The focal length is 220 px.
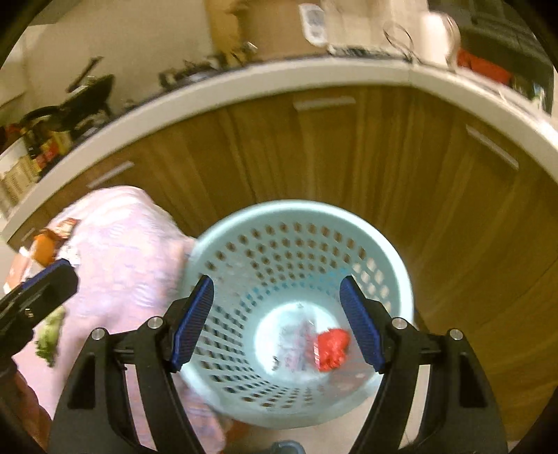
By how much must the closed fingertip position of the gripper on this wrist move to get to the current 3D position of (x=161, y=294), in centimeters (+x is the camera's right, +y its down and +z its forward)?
(-11.6, 2.9, 5.2)

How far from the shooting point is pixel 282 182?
526 millimetres

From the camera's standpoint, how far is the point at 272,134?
43.0 centimetres

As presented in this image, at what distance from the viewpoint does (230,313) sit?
0.34m

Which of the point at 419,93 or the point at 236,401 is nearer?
the point at 236,401

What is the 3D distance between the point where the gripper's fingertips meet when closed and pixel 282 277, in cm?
26.9

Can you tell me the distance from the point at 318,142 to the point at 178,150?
0.32 meters

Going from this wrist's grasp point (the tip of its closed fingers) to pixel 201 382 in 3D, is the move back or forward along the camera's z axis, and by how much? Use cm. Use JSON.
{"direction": "forward", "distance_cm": 2.5}

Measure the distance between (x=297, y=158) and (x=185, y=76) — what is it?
0.43 m

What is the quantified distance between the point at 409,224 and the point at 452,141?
1.102 feet

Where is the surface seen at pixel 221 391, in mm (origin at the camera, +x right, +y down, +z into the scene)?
(-55, 159, 159)

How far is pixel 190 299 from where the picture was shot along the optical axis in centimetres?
9.0

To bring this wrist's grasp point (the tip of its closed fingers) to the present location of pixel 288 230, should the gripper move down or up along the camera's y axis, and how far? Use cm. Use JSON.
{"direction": "up", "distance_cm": 3.3}

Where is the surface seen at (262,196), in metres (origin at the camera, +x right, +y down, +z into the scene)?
(-0.042, -0.079, 0.539)

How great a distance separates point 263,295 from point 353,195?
0.41 m

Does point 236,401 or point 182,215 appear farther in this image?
point 182,215

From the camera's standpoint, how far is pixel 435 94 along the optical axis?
1.039ft

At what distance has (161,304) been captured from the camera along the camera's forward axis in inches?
6.96

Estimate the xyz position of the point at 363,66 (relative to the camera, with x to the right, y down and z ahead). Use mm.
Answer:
(182, -347, 341)

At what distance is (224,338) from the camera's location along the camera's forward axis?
29.8cm

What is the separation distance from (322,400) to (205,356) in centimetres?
14.3

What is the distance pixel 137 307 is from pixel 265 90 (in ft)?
1.31

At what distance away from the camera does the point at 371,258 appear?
247 mm

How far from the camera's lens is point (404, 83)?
0.37 meters

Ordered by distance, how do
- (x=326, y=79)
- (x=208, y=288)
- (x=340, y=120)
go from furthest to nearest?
(x=340, y=120) > (x=326, y=79) > (x=208, y=288)

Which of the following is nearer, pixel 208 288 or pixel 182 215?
pixel 208 288

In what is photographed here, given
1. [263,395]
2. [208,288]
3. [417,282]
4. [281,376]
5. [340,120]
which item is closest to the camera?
[208,288]
